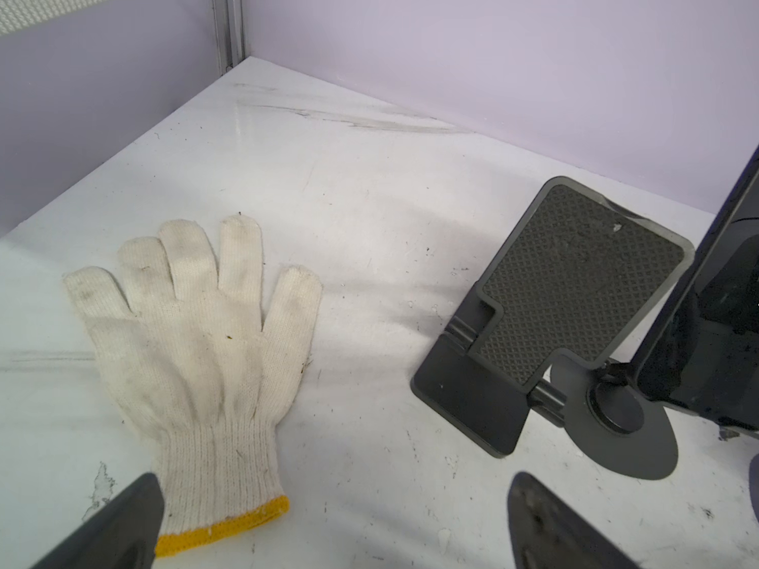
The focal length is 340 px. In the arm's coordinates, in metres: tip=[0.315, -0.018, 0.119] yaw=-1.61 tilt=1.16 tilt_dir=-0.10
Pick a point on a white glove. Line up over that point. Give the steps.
White glove: pixel (197, 342)
Spot straight below the gripper: (313, 540)
Gap right in the picture ≈ -0.078 m
Gap up in the picture ≈ 0.096 m
Picture right, in the arm's axes = (cos(yaw), sin(yaw)) = (cos(-1.61), sin(-1.61)) = (-0.039, -0.999)
Picture up, in the arm's axes = (-sin(yaw), cos(yaw)) = (0.999, -0.039)
Move = gap right · picture right + gap up · picture up = -0.078 · (-0.039, -0.999) + 0.096 · (0.999, -0.039) = (0.099, 0.074) m
Goal = tip + move = (0.315, -0.018) + (0.099, 0.074) = (0.414, 0.056) m
Distance to move = √(0.099² + 0.074²) = 0.124 m
Lined up before the move (within 0.02 m)? 0.124 ≥ 0.02, so no
